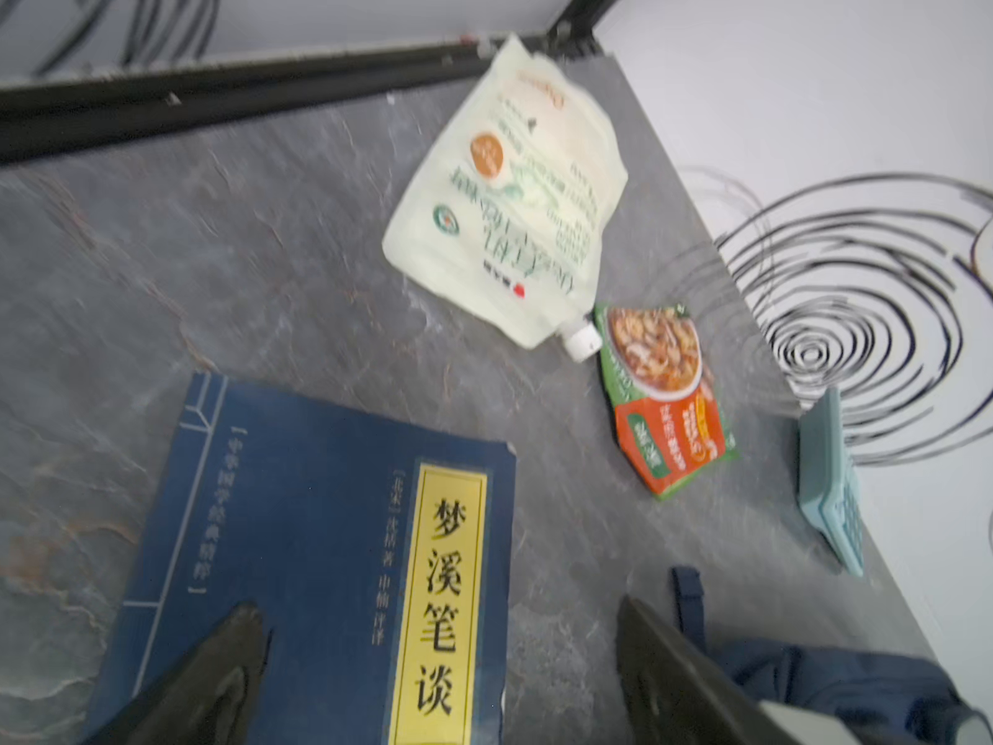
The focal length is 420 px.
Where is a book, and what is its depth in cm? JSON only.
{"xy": [314, 516], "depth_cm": 15.2}
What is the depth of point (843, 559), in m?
0.398
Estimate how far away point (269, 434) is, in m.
0.151
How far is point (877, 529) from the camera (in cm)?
51.7
